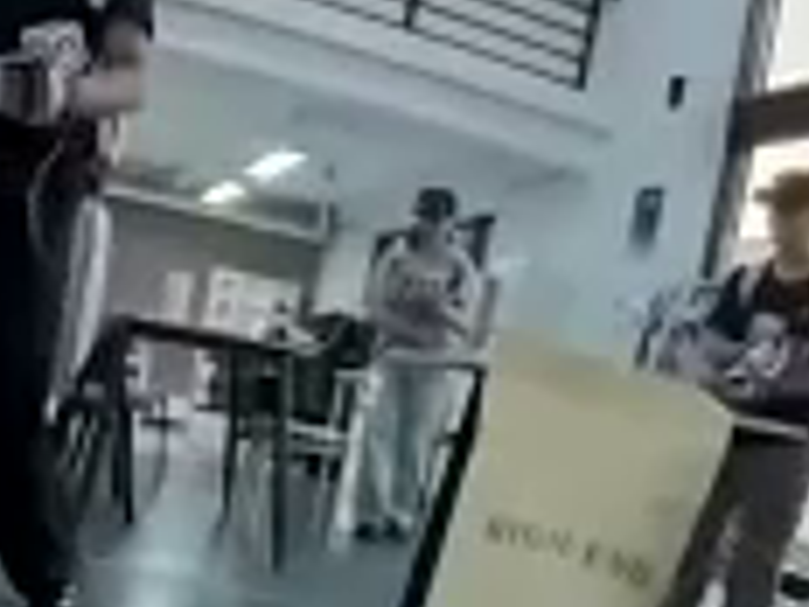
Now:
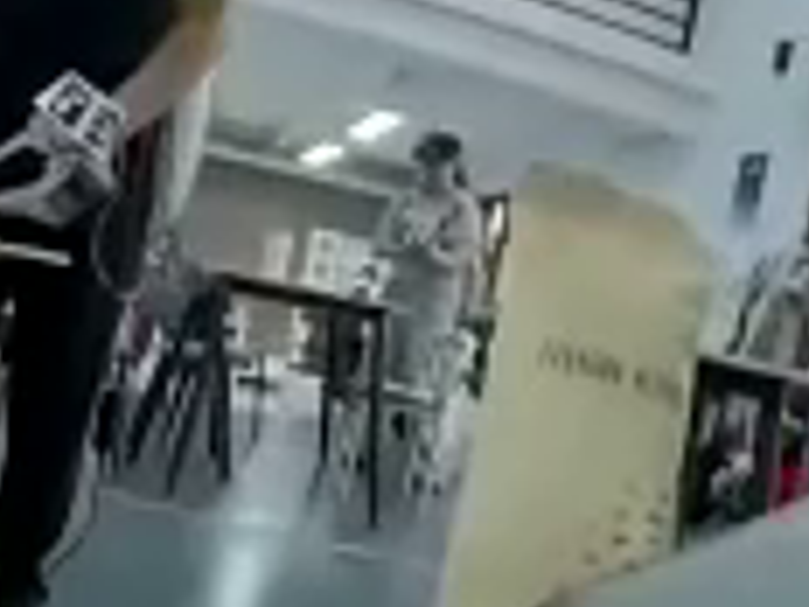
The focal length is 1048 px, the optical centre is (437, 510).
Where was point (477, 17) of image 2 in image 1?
[376, 56]
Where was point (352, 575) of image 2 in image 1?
out of view
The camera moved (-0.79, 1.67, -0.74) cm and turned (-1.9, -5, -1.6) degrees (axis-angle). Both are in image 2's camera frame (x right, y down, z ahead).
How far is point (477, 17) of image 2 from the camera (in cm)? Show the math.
Match in image 1: (376, 56)
Lens distortion: too large to triangulate
Depth ≈ 583.9 cm
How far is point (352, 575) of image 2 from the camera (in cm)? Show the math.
Match in image 1: out of view, so can't triangulate
Depth ≈ 273.0 cm
